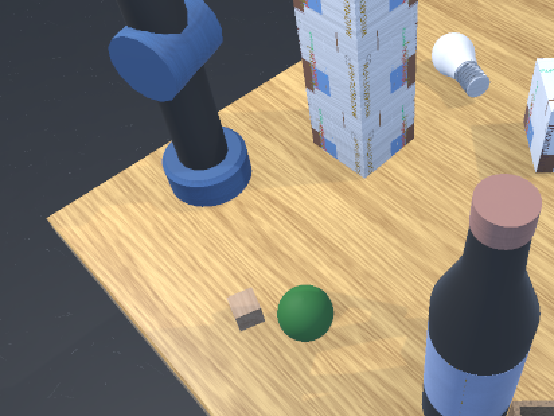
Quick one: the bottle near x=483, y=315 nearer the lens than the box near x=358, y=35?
Yes
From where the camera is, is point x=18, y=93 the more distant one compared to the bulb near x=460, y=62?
Yes
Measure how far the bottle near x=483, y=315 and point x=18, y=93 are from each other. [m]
1.667 m
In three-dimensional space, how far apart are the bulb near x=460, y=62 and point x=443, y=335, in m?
0.369 m
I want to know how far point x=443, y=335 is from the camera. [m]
0.343 m
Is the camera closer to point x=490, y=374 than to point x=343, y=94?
Yes
